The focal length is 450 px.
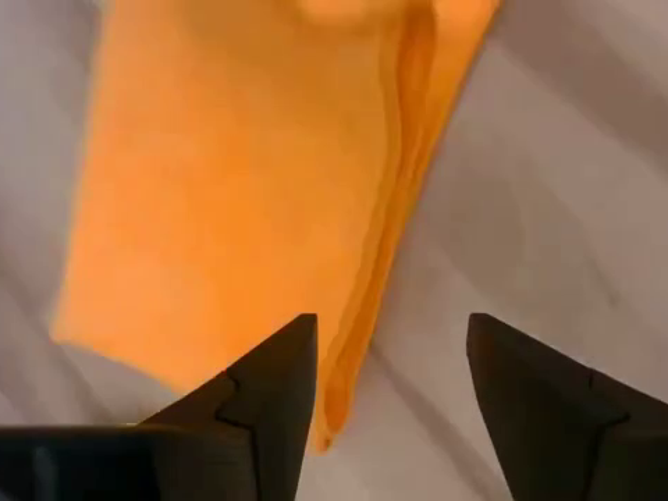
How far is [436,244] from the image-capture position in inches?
6.93

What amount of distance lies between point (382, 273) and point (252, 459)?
12.8cm

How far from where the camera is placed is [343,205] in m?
0.182

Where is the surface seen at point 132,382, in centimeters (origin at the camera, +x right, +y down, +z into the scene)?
(-9.8, 6.4, 22.6)

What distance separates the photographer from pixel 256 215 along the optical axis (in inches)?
7.70

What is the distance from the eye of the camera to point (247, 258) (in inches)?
7.86

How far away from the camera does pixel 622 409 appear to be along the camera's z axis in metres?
0.061

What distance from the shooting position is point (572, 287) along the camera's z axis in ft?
0.533

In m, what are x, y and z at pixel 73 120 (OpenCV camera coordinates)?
(-0.126, -0.063, 0.225)

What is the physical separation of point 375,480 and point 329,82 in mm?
164

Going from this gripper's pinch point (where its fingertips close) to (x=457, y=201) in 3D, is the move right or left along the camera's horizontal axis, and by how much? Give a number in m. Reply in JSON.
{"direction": "right", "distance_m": 0.031}

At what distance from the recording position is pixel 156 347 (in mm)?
220

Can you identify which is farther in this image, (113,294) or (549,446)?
(113,294)

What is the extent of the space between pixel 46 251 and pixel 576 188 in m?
0.247

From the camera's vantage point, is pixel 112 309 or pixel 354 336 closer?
pixel 354 336

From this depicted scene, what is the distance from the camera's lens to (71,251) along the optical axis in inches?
9.11

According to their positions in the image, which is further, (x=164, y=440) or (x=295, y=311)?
(x=295, y=311)

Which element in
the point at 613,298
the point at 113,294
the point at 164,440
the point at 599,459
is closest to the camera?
the point at 164,440

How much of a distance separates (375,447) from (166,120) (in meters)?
0.166

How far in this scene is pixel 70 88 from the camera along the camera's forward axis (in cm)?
22.4

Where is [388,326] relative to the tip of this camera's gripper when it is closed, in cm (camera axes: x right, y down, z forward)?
(0.6, 1.2, 7.6)

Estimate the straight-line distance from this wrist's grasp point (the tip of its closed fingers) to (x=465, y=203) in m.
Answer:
0.081

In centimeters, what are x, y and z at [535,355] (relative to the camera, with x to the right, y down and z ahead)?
(3.7, 1.9, 8.1)

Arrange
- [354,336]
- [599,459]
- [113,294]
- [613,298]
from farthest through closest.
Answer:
[113,294] > [354,336] > [613,298] > [599,459]

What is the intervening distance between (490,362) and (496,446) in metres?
0.017

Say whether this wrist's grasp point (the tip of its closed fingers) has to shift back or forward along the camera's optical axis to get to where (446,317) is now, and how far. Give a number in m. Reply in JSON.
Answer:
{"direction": "forward", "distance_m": 0.069}
